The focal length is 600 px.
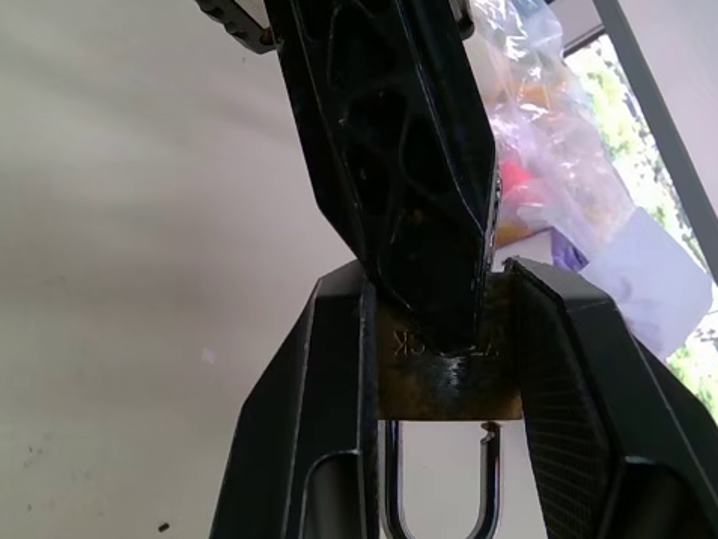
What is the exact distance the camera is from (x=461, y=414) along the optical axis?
9.4 cm

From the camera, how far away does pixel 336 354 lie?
0.07 m

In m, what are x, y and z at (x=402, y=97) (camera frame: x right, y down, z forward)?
(0.006, -0.025, 0.087)

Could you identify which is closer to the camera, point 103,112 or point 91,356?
point 91,356

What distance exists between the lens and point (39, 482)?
17.0 centimetres

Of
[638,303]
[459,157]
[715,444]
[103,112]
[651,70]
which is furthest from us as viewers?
[651,70]

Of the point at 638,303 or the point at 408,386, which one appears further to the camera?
the point at 638,303

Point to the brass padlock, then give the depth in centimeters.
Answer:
(450, 381), 9.4 centimeters

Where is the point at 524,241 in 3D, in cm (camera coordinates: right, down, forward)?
(11.4, -1.9, 41.3)

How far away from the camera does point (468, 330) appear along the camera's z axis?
0.09m

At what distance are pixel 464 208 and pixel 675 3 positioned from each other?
2.760 ft

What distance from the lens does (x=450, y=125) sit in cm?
8.6

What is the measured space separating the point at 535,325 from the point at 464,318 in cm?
1.2

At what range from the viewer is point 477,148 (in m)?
0.09

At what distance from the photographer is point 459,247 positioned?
88 millimetres

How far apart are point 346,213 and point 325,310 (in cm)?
2.1

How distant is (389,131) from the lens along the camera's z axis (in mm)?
89

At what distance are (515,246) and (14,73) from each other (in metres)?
0.31
